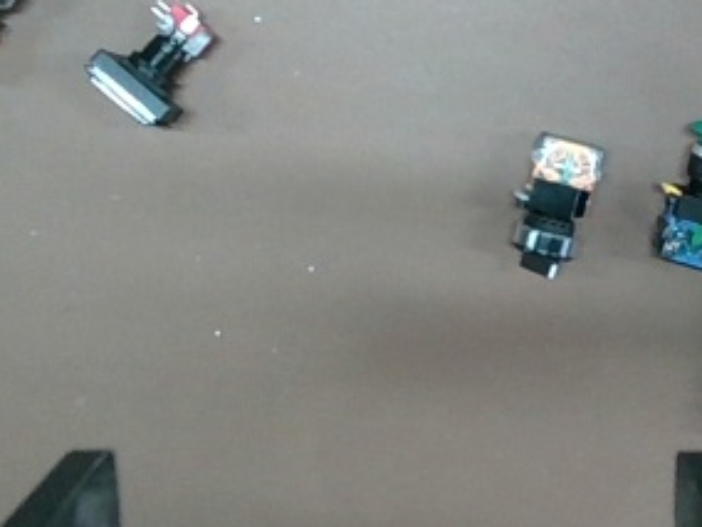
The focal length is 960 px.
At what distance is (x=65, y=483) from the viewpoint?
0.484ft

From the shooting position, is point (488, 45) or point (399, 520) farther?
point (399, 520)

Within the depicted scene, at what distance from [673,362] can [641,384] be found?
0.023 meters

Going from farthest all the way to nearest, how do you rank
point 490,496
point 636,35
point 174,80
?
point 490,496 → point 174,80 → point 636,35

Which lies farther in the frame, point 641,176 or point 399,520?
point 399,520

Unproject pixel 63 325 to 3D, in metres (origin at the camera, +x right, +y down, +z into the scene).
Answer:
(-0.166, 0.034, 0.588)

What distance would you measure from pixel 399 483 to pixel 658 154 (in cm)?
24.4

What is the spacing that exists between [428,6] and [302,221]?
141 mm

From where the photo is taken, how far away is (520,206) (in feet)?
1.756

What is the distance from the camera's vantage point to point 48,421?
60.4 centimetres

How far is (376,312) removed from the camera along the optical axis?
0.561 meters

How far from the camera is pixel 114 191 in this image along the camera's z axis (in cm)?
56.5

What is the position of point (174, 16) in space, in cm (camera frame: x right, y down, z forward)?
(-9.5, -13.5, 52.0)

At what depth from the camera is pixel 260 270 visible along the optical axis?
0.564 meters

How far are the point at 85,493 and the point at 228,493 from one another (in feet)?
1.517

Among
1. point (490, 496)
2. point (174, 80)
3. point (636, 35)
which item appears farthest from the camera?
point (490, 496)

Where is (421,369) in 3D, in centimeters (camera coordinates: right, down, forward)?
(4.2, 6.0, 56.5)

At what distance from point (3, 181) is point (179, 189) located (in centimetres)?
10.2

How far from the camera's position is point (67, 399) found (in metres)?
0.599

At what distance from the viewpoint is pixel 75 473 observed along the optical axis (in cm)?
15.1

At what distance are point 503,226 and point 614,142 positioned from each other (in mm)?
78

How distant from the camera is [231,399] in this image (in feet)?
1.920

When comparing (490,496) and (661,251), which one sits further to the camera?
(490,496)
